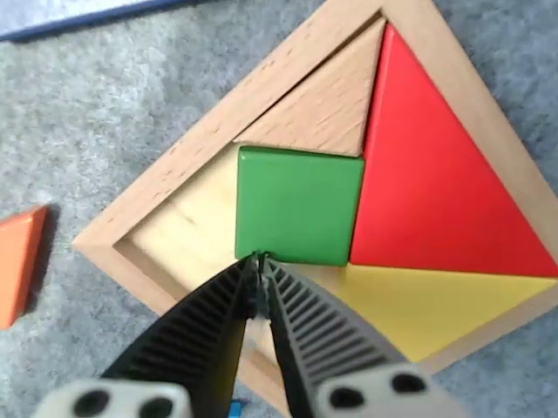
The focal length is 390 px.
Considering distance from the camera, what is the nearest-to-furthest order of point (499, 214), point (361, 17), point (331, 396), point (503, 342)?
point (331, 396) < point (361, 17) < point (499, 214) < point (503, 342)

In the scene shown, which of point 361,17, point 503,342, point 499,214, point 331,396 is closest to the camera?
point 331,396

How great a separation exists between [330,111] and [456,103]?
32 millimetres

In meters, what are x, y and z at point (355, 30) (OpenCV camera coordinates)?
(0.019, -0.043, 0.095)

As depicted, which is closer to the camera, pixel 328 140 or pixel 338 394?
pixel 338 394

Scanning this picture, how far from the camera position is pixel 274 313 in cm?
10.9

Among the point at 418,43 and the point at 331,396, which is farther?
the point at 418,43

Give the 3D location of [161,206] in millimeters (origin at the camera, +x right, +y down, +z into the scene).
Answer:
(-37, -1, 123)

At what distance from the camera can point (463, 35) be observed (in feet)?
0.339

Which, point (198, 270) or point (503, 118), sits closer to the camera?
point (503, 118)

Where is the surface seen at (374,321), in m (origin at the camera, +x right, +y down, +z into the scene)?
(0.032, 0.038, 0.133)

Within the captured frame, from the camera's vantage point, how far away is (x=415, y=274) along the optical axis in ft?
0.408

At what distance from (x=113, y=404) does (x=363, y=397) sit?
44mm

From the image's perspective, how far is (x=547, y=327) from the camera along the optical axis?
0.474 feet

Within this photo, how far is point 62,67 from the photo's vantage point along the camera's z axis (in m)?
0.109

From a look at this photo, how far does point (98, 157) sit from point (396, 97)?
0.088 m

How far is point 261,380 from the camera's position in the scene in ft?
0.481

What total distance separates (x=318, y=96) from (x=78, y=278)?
104mm

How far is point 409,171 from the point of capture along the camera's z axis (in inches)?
4.31

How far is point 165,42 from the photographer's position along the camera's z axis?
0.106 metres

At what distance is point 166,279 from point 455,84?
0.341ft

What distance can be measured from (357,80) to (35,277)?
12.6 cm

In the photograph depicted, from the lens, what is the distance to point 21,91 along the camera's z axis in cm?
11.2
